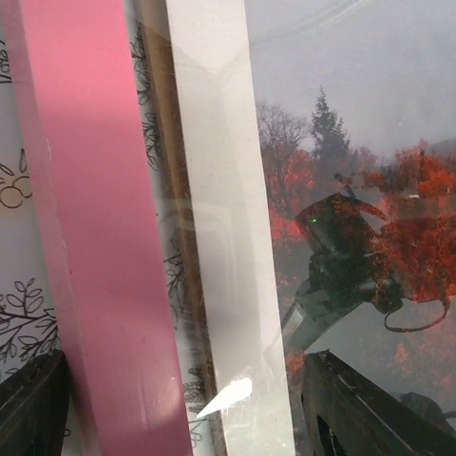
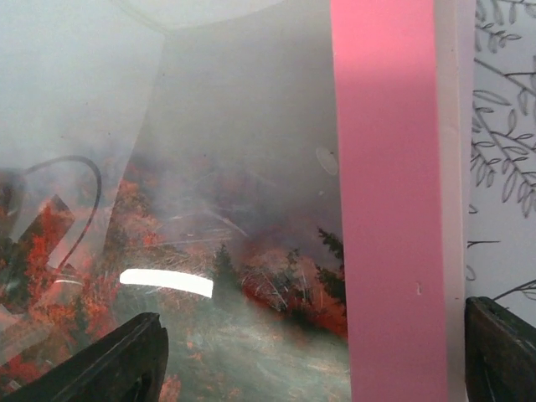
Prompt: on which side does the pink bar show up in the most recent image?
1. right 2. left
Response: 1

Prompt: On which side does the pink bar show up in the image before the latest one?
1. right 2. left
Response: 2

